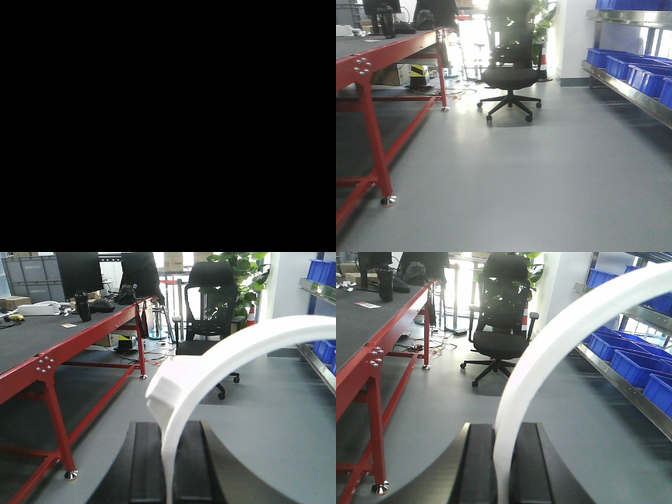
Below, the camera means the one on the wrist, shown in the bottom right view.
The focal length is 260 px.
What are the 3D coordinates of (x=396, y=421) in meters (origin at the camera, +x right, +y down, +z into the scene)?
(-0.674, 0.374, 1.748)

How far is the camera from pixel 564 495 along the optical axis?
0.068m

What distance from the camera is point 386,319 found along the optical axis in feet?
4.131

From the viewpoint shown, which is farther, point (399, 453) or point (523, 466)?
point (399, 453)

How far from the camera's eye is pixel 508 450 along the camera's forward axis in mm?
86

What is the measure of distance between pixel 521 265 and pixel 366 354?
5.833 ft

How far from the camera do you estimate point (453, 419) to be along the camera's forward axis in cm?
184.3

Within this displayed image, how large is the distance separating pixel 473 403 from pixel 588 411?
0.963 meters

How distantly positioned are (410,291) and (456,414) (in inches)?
37.07

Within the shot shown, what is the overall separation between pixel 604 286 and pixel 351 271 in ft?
7.795

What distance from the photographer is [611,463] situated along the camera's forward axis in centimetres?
168.4

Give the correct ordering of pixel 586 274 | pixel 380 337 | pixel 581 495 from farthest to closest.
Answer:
pixel 586 274
pixel 380 337
pixel 581 495

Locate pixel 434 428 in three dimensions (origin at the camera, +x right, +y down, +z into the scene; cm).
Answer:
(-42.0, 41.9, 173.9)

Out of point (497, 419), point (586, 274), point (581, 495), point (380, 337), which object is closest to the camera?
point (581, 495)

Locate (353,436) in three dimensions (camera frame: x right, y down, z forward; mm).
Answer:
(-871, 429, 1588)

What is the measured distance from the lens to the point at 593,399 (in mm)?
2374

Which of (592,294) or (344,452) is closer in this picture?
(592,294)

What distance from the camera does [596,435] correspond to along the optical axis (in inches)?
75.12

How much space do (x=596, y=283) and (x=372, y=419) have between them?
2199 mm

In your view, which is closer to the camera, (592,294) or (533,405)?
(592,294)

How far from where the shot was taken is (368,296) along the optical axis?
5.212ft

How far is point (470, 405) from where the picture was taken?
2.022 metres

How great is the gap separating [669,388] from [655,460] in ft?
1.771
